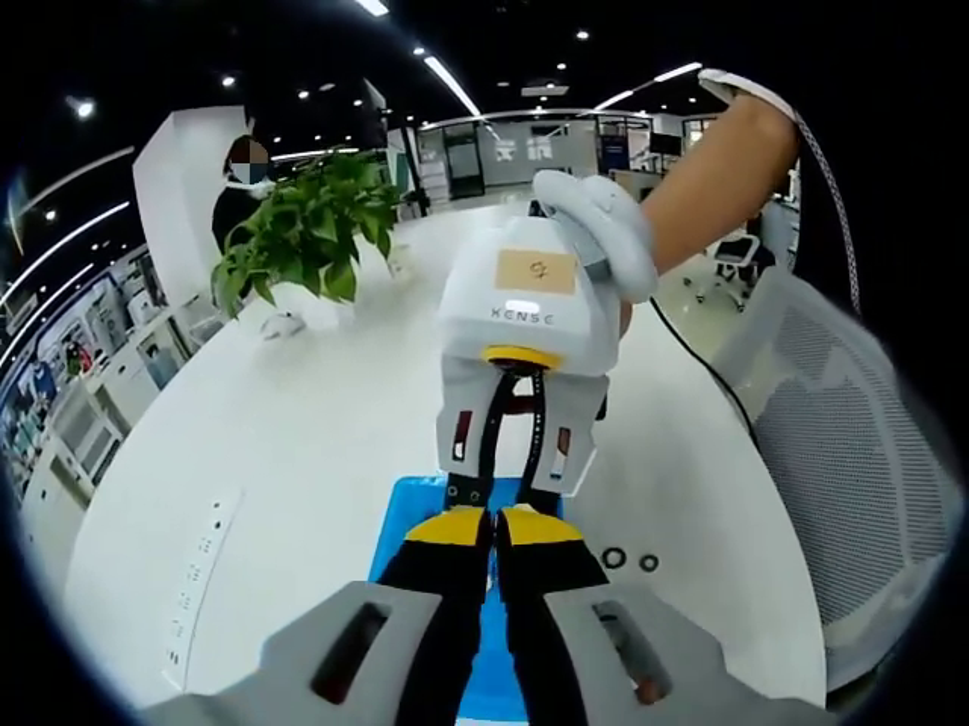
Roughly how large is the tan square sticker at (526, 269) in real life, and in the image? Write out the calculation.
True size ≈ 2.5 cm
Edges: (496, 267), (573, 274)
Size in the image = √((573 − 496)² + (274 − 267)²) = 77 px
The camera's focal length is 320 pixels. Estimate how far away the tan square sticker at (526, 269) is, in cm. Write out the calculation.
Distance = focal length × true size / size in the image = 320 × 2.5 / 77 = 10.4 cm
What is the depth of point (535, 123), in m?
4.734
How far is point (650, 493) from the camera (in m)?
0.234
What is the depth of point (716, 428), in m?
0.269
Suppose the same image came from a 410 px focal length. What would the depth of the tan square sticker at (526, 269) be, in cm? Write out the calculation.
Distance = focal length × true size / size in the image = 410 × 2.5 / 77 = 13.3 cm
